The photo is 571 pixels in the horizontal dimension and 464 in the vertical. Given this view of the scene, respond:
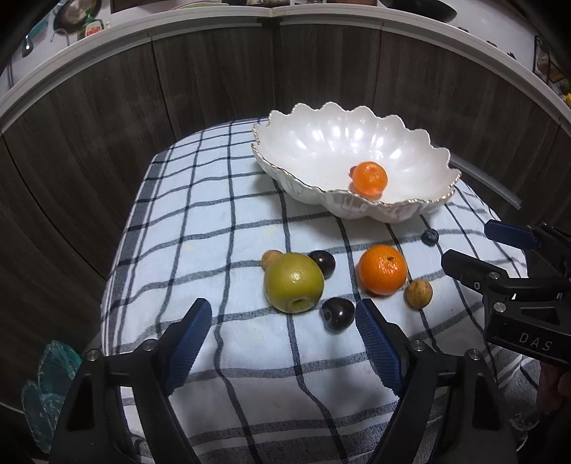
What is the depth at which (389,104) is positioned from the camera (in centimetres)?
50.0

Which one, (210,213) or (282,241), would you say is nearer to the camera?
(282,241)

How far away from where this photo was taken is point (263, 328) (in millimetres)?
169

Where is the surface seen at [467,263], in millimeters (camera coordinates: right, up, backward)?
(116, -13, -100)

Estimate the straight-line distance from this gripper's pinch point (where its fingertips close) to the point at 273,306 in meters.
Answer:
0.06

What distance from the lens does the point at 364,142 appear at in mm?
341

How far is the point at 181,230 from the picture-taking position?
0.789ft

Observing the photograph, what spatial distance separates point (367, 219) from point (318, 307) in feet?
0.42

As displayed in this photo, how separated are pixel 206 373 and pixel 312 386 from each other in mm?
83

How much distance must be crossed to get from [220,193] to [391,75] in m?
0.59

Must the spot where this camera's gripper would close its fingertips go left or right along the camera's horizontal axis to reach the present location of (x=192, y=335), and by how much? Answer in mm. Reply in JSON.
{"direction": "left", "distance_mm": 40}

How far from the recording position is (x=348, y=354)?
0.15 metres

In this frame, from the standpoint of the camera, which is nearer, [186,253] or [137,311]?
[137,311]

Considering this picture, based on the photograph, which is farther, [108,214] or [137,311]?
[108,214]

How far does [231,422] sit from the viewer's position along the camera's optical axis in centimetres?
12.0

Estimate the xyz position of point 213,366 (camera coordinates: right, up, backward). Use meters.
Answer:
(-0.055, -0.097, -0.148)

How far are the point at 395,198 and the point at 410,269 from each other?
4.18 inches

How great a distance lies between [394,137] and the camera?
0.32m

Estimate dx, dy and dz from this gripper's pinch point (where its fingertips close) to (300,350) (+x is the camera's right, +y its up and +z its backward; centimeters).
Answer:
(1.4, -4.9, -2.7)

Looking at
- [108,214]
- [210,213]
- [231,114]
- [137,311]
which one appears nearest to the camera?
[137,311]

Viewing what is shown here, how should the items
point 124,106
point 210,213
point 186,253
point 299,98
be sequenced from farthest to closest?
point 299,98
point 124,106
point 210,213
point 186,253

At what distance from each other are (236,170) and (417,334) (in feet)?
1.03

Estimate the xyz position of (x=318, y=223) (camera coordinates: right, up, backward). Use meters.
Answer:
(0.041, 0.022, -0.246)

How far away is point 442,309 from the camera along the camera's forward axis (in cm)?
16.8

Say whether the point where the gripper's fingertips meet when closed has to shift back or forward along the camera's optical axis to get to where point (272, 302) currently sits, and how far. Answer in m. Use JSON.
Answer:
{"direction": "forward", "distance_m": 0.032}

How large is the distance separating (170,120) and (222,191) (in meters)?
0.37

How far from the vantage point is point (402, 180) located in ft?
0.94
